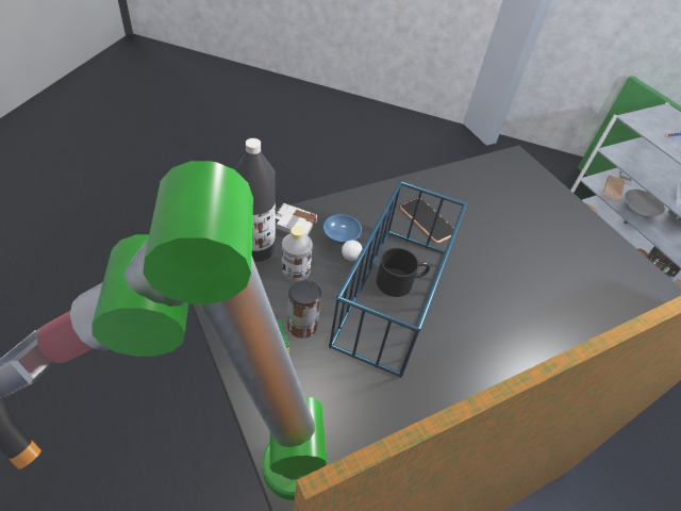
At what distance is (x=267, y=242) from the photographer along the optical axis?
117.9cm

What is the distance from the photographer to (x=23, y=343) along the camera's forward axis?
57.2 cm

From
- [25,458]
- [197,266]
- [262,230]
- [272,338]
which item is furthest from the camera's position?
[262,230]

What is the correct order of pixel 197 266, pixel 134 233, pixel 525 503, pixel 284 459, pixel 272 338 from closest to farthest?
pixel 197 266, pixel 272 338, pixel 284 459, pixel 525 503, pixel 134 233

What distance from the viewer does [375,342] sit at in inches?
43.15

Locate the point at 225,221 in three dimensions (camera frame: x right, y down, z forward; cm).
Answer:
(-9.3, -2.7, 40.9)

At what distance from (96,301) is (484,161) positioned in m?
1.321

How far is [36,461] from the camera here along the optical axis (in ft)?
5.730

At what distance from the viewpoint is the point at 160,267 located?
0.407m

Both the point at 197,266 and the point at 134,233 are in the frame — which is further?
the point at 134,233

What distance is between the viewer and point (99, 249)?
239.6cm

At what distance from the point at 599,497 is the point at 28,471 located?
79.48 inches

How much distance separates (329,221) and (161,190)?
0.866 metres

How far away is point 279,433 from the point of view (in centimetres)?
71.3

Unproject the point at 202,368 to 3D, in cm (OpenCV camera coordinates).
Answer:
(-55.4, 45.6, 204.0)

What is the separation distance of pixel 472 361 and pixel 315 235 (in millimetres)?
489

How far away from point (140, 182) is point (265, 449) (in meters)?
2.197

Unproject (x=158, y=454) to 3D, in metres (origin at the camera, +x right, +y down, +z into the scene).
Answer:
(-0.648, 0.705, 1.803)

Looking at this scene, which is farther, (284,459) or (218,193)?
(284,459)

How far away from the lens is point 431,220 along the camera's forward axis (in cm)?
135.9

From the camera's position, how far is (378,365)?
3.435 feet

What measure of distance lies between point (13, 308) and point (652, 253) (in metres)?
2.724
